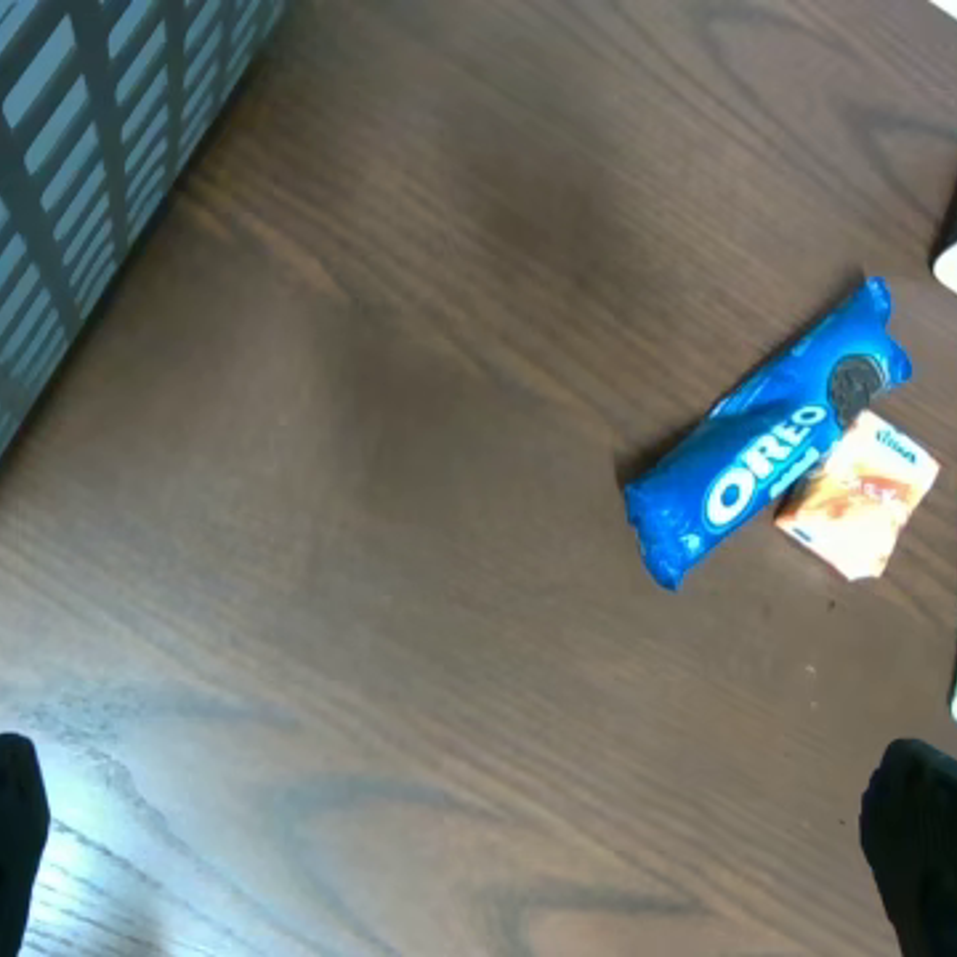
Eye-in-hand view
The blue packet at <772, 429> width? It's about 2.1 in across.
